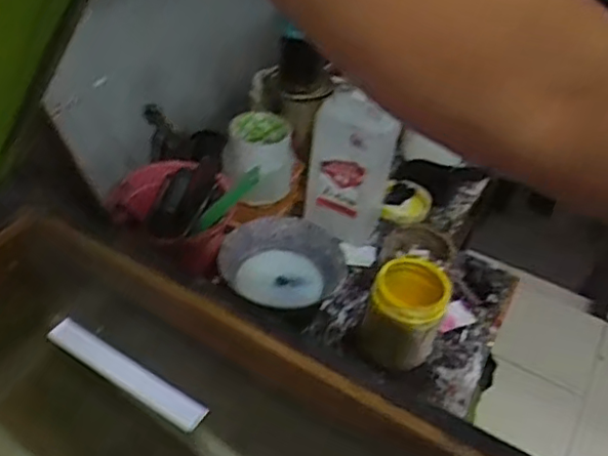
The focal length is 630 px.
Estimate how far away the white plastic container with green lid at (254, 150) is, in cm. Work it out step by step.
Endpoints: (259, 111), (259, 206)
Real size: about 12.9 cm
Apparent size = 206 - 111 = 95 px
Depth = focal length * real size / apparent size = 630 * 12.9 / 95 = 85.5 cm
